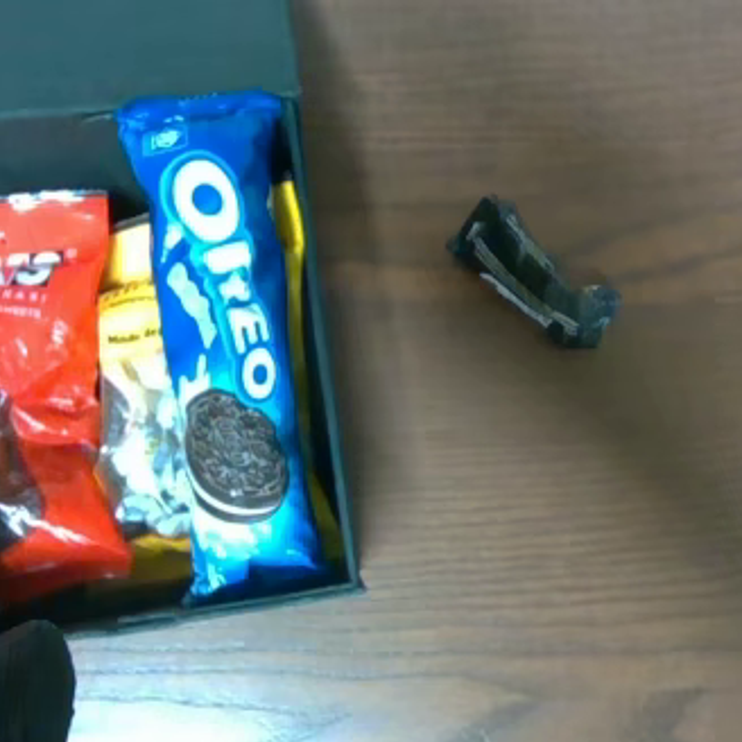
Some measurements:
Operator: How far would my fingertips travel in a straight line to get to the small blue packet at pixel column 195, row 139?
Robot: approx. 21.6 centimeters
